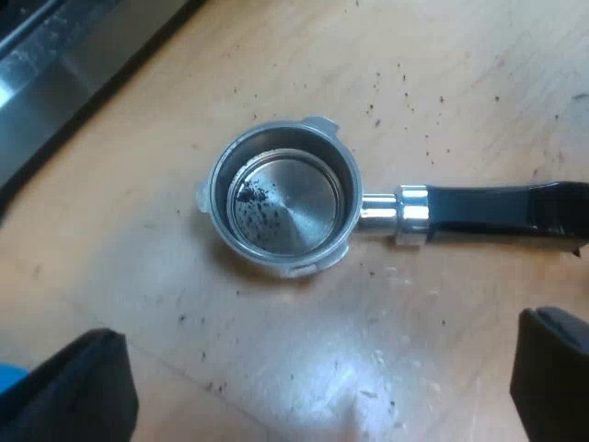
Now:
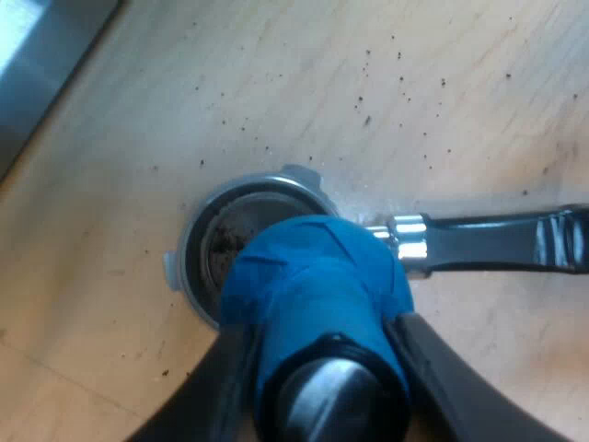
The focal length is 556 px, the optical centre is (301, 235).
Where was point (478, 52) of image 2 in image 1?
[470, 79]
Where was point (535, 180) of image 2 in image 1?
[527, 179]
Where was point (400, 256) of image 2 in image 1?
[405, 217]
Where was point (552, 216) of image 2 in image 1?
[542, 187]
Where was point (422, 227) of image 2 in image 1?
[425, 193]
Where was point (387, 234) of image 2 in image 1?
[394, 199]
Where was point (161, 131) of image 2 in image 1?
[203, 119]
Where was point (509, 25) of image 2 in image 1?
[495, 62]
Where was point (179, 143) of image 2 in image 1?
[217, 129]
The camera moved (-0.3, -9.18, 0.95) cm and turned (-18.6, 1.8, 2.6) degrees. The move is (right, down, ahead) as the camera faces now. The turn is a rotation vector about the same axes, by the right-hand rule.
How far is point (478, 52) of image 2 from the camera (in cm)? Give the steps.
Same point in image 1: (470, 79)
Lens distortion: small
Corrected for the turn = (470, 79) rotated by (18.6, -1.8, -2.6) degrees = (464, -150)
Parallax in y = -150 - 52 = -202 px
Pixels from centre = -150 - 235 = -385 px
Depth = (focal length * move down - pixels from centre * move ahead) / parallax = (556 * (-9.18) - (-385) * 0.95) / (-202) = (-5104.08 - (-365.75)) / (-202) = -4738.33 / (-202) = 23.5 cm
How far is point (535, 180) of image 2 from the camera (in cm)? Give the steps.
Same point in image 1: (527, 179)
Lens distortion: small
Corrected for the turn = (527, 179) rotated by (18.6, -1.8, -2.6) degrees = (520, -26)
Parallax in y = -26 - 180 = -206 px
Pixels from centre = -26 - 235 = -261 px
Depth = (focal length * move down - pixels from centre * move ahead) / parallax = (556 * (-9.18) - (-261) * 0.95) / (-206) = (-5104.08 - (-247.95)) / (-206) = -4856.13 / (-206) = 23.6 cm
